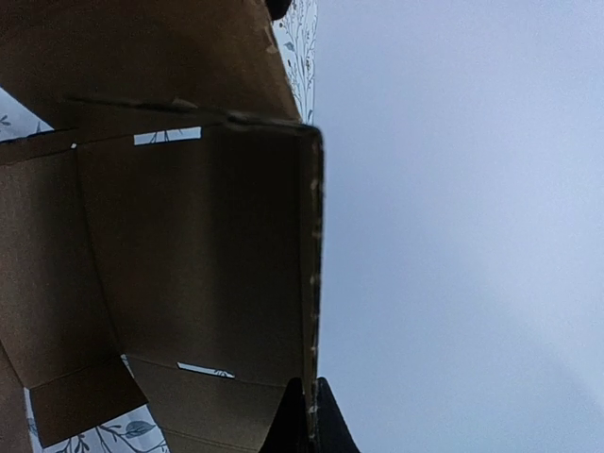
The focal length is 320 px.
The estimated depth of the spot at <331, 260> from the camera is 49.1 centimetres.
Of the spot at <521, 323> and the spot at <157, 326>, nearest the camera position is the spot at <157, 326>.
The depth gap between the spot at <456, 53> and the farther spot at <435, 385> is 6.1 centimetres.
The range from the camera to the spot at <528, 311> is 39.6 centimetres.
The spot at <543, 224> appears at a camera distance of 37.9 centimetres.
